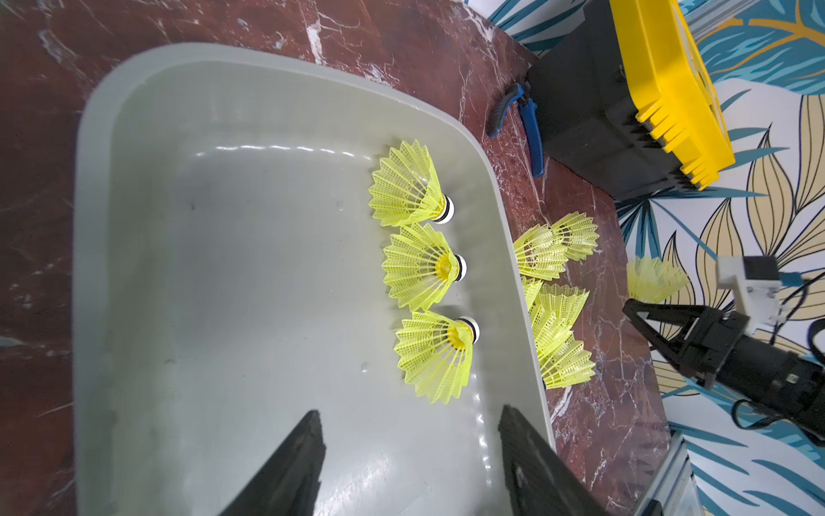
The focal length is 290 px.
Q1. Answer true or false: the neon yellow shuttlecock @ (436, 341) is to the left of the neon yellow-green shuttlecock @ (574, 228).
A1. True

Q2. If the arm on the image's left takes whichever of the two is further left, which does it take, the neon yellow shuttlecock @ (436, 341) or the neon yellow-green shuttlecock @ (574, 228)?
A2. The neon yellow shuttlecock

